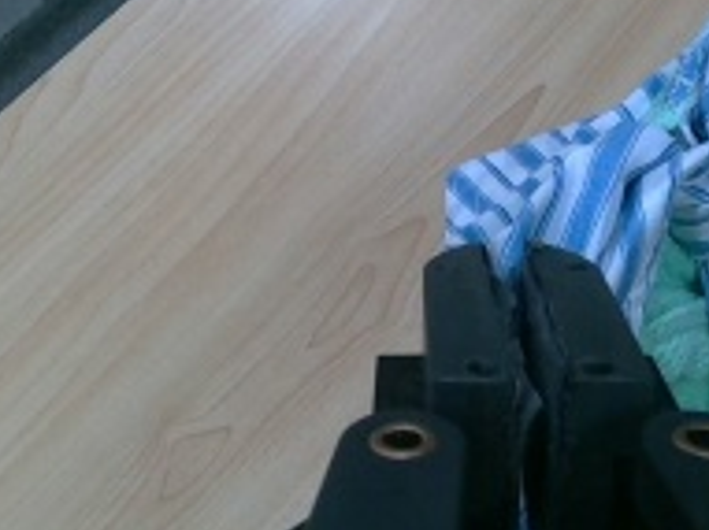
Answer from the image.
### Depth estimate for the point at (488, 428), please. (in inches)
3.0

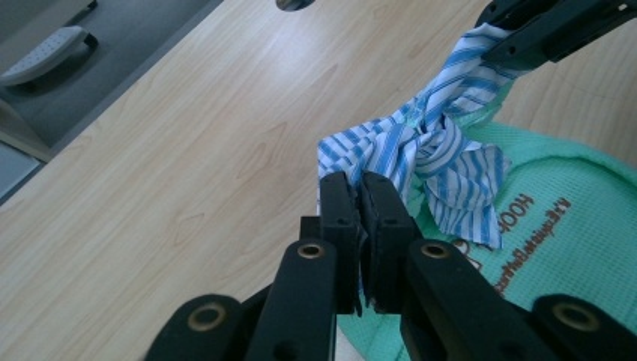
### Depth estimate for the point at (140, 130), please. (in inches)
12.2

